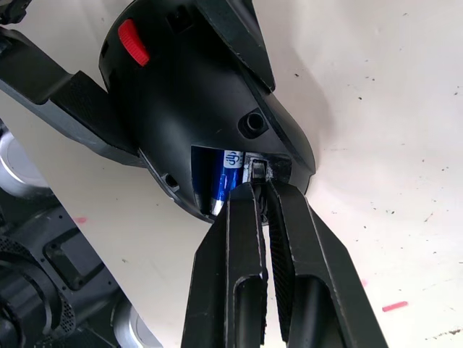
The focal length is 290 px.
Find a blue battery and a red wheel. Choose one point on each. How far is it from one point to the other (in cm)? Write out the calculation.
Blue battery: pixel (225, 178), depth ≈ 10.9 cm
Red wheel: pixel (134, 40), depth ≈ 9.9 cm
Offset in the image plane ≈ 5.8 cm
Depth offset = 10.9 - 9.9 = 1.0 cm
Straight-line distance = √(offset in the image plane² + depth offset²) = √(5.8² + 1.0²) = 5.9 cm
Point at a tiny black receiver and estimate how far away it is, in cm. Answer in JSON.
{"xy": [257, 167], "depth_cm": 10.3}
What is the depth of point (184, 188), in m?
0.11
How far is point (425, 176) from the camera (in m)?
0.11
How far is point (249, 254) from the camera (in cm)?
6.3
